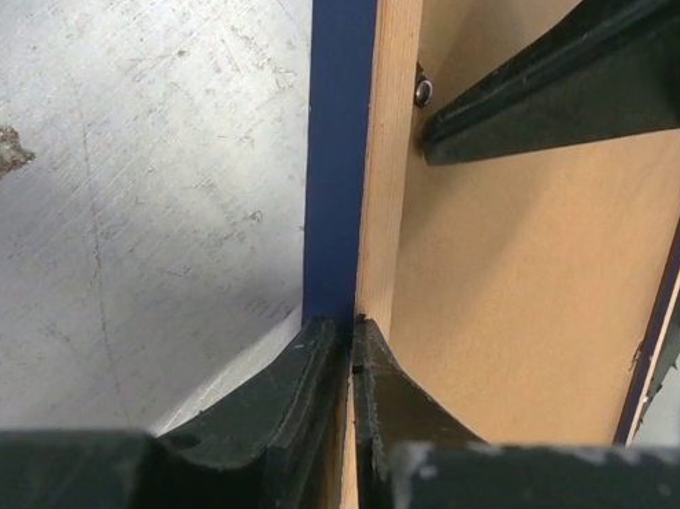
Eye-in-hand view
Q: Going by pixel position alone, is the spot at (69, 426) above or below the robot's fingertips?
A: The spot at (69, 426) appears below the robot's fingertips in the photo.
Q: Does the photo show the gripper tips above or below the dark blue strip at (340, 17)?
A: In the photo, the gripper tips are below the dark blue strip at (340, 17).
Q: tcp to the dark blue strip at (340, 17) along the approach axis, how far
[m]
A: 0.037 metres from the fingertips.
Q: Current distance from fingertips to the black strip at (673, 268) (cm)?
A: Looks like 34.2 centimetres.
